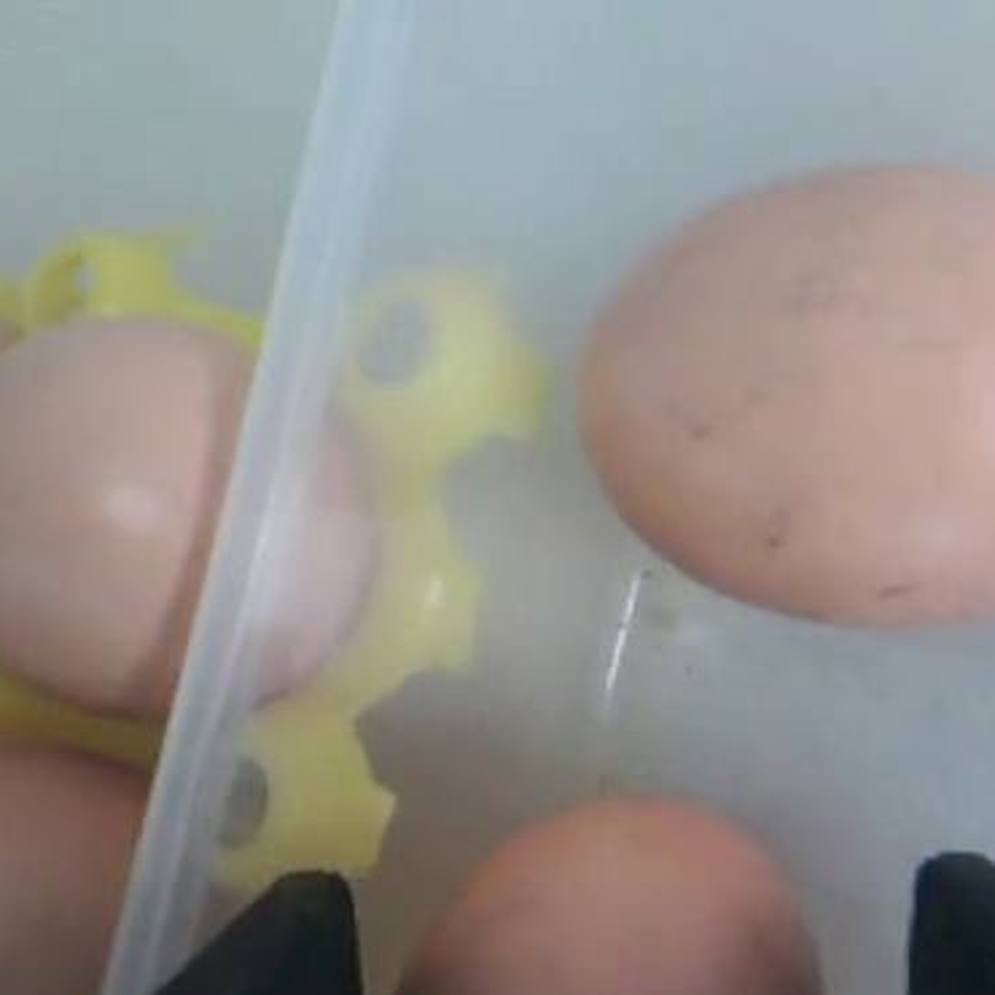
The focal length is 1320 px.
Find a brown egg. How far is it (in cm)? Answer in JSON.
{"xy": [891, 396], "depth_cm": 10.5}
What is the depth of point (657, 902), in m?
0.107
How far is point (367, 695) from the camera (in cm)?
14.1
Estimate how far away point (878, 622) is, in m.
0.113
